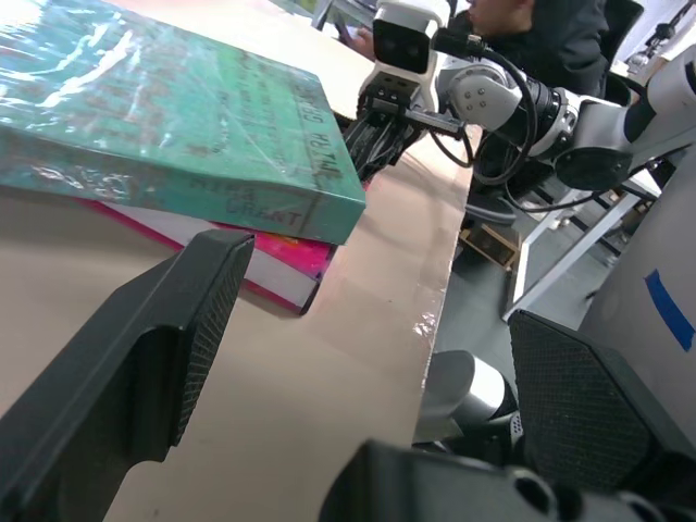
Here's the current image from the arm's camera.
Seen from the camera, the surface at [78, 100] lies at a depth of 19.1 cm.
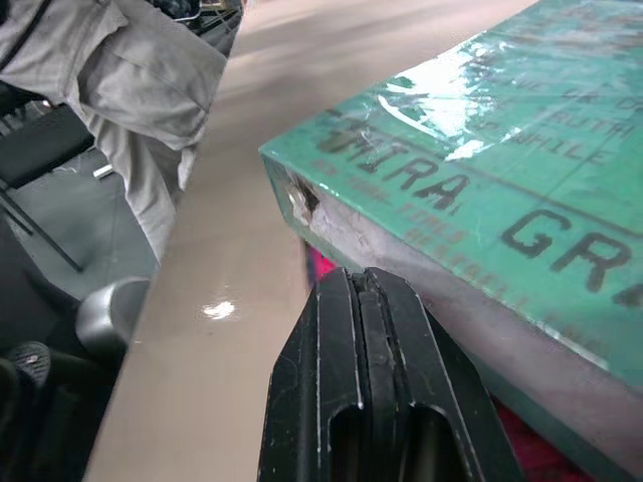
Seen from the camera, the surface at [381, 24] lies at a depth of 32.3 cm.
